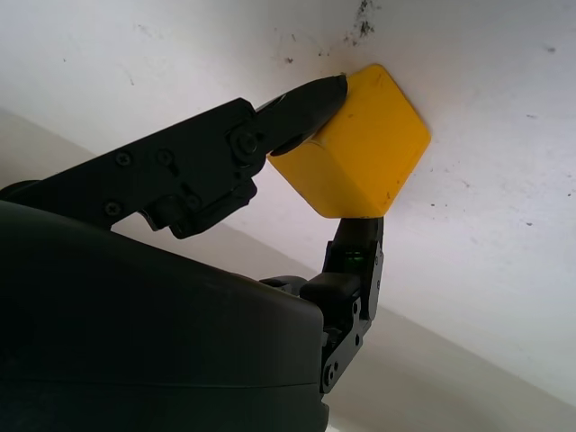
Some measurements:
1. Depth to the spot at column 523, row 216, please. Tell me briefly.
The spot at column 523, row 216 sits 0.197 meters from the camera.
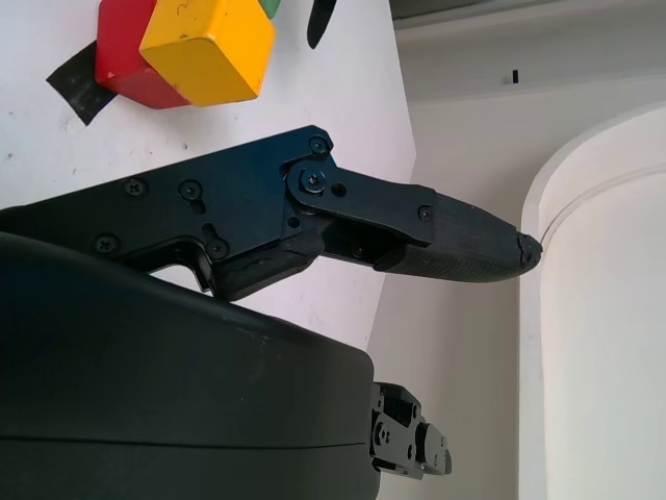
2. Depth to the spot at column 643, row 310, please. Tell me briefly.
The spot at column 643, row 310 sits 0.833 meters from the camera.
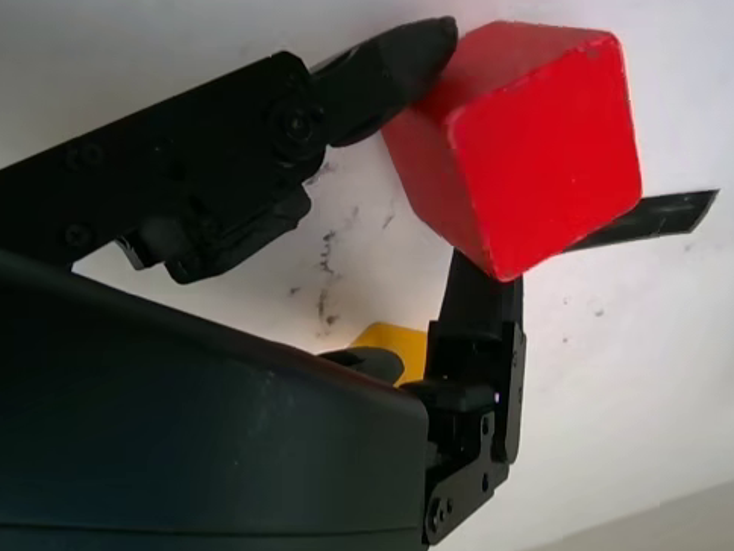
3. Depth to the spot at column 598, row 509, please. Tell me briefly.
The spot at column 598, row 509 sits 0.701 meters from the camera.
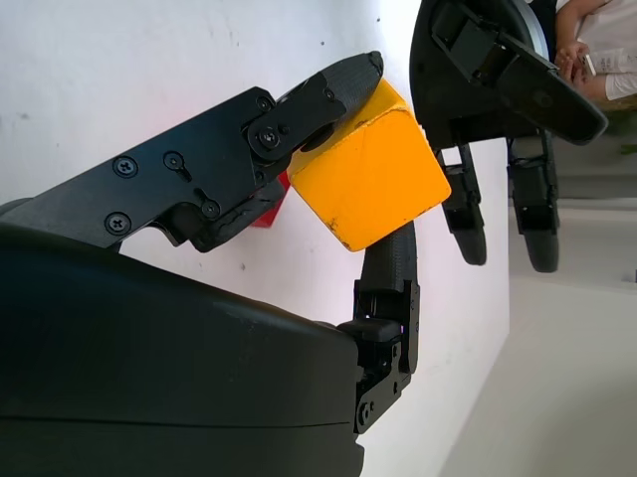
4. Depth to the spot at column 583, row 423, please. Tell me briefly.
The spot at column 583, row 423 sits 0.858 meters from the camera.
